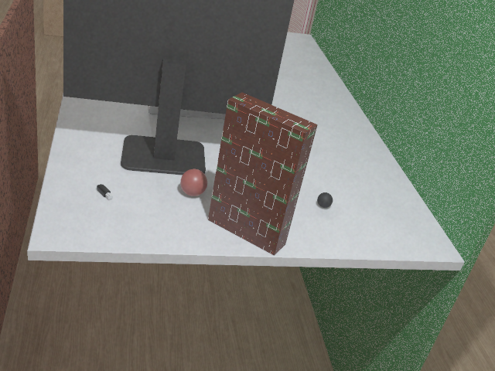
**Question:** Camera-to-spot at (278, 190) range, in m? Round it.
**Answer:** 1.2

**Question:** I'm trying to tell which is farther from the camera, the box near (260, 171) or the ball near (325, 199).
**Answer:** ball

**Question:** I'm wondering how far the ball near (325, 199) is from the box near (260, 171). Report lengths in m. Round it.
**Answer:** 0.3

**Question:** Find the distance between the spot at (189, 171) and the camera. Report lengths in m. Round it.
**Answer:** 1.4

